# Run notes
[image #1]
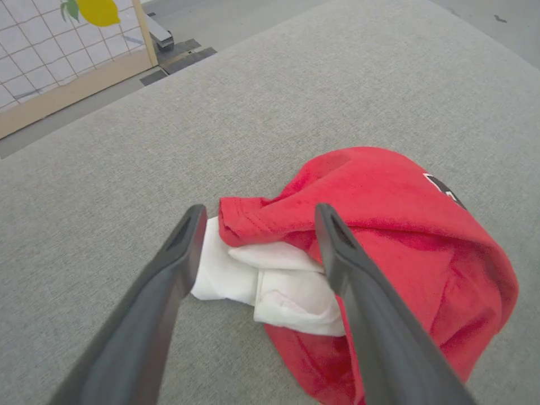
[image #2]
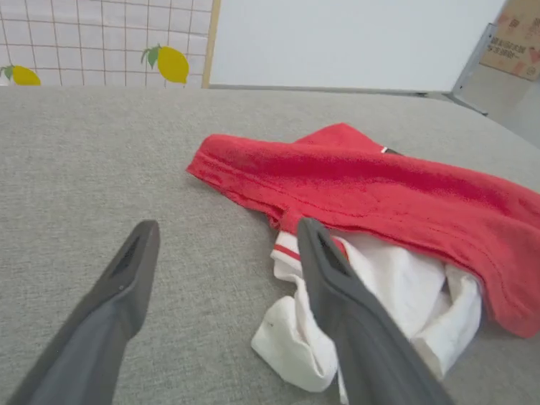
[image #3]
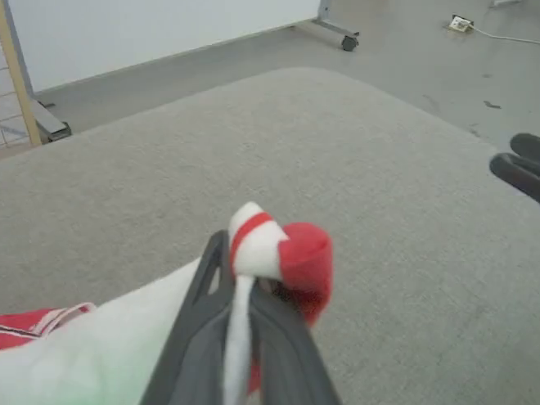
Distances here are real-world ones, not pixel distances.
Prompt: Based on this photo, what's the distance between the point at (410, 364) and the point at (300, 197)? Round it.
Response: about 15 cm

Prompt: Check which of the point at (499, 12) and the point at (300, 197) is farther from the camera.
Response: the point at (499, 12)

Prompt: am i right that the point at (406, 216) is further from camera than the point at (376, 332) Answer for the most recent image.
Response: yes

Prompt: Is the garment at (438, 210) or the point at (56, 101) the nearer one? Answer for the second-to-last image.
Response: the garment at (438, 210)

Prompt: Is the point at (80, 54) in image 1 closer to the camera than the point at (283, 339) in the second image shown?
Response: no

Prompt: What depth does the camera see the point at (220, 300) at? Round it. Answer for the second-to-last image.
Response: about 18 cm

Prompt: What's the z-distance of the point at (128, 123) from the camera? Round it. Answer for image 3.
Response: about 39 cm

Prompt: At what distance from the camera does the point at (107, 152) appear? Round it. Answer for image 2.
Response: about 24 cm

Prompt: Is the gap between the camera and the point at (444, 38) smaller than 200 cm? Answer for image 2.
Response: yes

